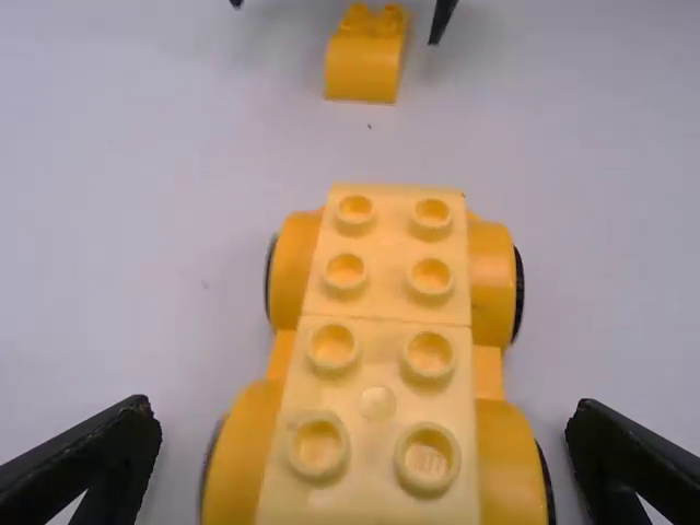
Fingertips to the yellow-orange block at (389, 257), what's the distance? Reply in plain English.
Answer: The straight-line distance between the gripper tips and the yellow-orange block at (389, 257) is 37 mm.
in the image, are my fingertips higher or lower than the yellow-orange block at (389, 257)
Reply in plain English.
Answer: The fingertips are lower in the image.
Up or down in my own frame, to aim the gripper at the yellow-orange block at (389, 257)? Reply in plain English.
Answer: In gripper coordinates, the vertical direction toward the yellow-orange block at (389, 257) is up.
